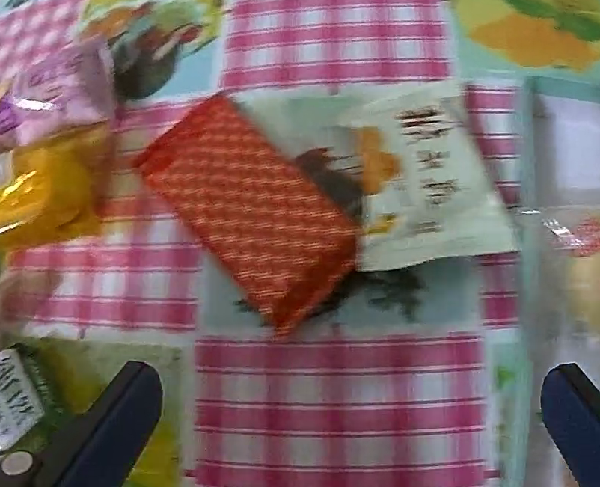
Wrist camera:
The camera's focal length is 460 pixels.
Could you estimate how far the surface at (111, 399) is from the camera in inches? 3.5 in.
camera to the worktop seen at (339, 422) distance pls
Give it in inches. 6.9 in.
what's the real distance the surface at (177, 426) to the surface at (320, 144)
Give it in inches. 5.7 in.
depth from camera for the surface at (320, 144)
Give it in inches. 8.5 in.
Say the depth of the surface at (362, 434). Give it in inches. 6.8 in.
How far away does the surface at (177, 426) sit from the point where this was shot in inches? 7.3 in.
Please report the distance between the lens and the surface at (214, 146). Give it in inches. 8.4 in.
